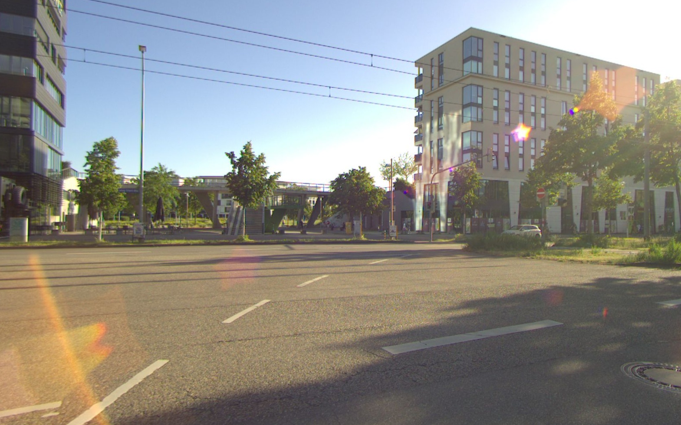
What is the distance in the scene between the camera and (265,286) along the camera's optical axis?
8366mm

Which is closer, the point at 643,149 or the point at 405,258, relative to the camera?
the point at 405,258

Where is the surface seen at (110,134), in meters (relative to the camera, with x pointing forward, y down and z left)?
(25.76, -4.43, 13.57)

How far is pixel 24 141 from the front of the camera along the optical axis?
39.7 meters

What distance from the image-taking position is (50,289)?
25.4ft

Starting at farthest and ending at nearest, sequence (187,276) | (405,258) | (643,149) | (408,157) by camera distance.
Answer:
(408,157)
(643,149)
(405,258)
(187,276)

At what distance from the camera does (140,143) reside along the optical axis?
2517 centimetres

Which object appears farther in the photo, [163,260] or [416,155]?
[416,155]

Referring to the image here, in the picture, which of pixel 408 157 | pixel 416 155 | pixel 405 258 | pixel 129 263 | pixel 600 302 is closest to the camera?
pixel 600 302

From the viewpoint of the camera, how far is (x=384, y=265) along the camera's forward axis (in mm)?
11579

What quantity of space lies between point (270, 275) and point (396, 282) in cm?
282

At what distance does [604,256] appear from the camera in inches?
555

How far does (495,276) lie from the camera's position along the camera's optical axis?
1005 cm

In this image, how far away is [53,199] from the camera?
44179 millimetres

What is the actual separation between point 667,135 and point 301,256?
28.2 metres

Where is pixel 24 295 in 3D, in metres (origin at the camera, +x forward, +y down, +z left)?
(7.21, 1.32, 5.19)

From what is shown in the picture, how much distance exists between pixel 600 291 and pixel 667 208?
80291 millimetres

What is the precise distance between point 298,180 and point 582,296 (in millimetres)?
64021

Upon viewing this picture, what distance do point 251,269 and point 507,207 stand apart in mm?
51942

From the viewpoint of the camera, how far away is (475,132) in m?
54.2

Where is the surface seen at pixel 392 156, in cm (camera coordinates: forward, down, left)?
(7812, -983, -962)

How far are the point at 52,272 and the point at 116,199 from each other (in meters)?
17.3

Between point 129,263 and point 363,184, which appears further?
point 363,184
